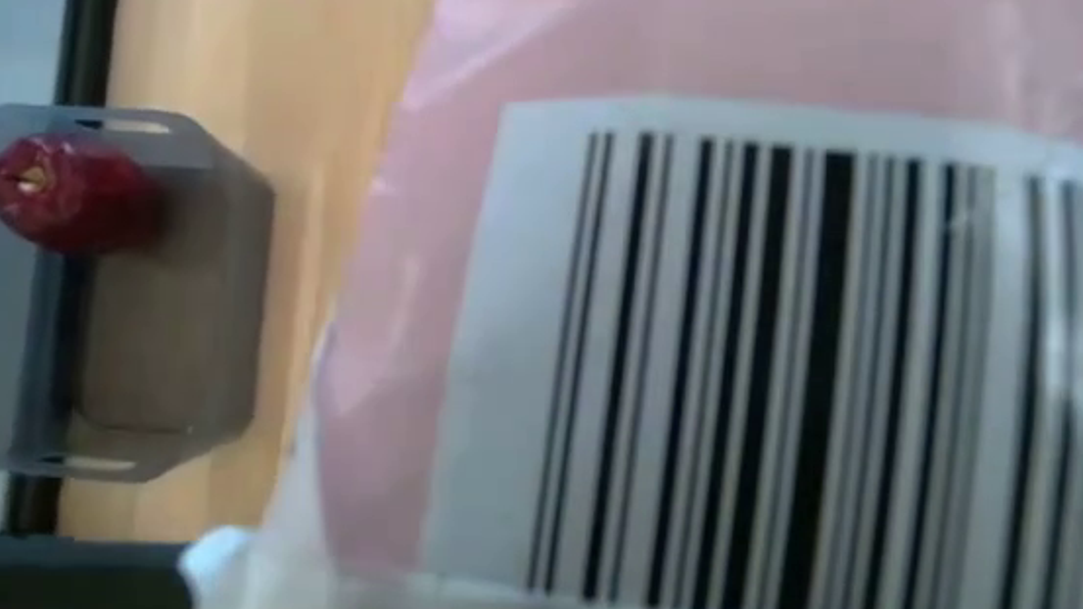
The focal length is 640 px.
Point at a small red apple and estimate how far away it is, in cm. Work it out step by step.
Pixel: (71, 192)
Opposite edges: (73, 136), (73, 251)
Span in pixels = 251 - 136 = 115 px
Real span ≈ 6.5 cm
Distance from the camera = focal length · real span / span in pixels = 640 · 6.5 / 115 = 36.2 cm
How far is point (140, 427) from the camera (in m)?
0.41
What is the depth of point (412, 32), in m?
0.41
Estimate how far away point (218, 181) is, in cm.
41.3
